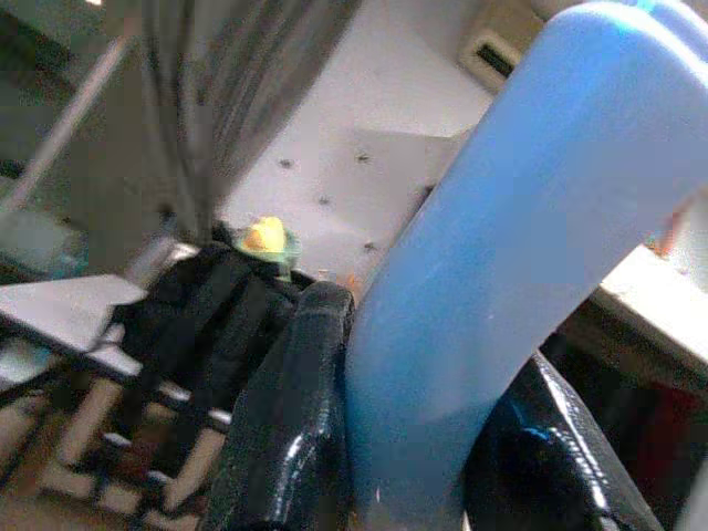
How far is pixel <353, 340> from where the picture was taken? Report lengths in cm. 6.6 cm
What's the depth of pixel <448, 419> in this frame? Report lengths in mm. 61 mm
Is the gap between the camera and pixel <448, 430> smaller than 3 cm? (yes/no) No
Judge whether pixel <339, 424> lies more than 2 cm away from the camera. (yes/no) Yes
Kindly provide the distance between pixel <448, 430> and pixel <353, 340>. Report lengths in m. 0.018 m
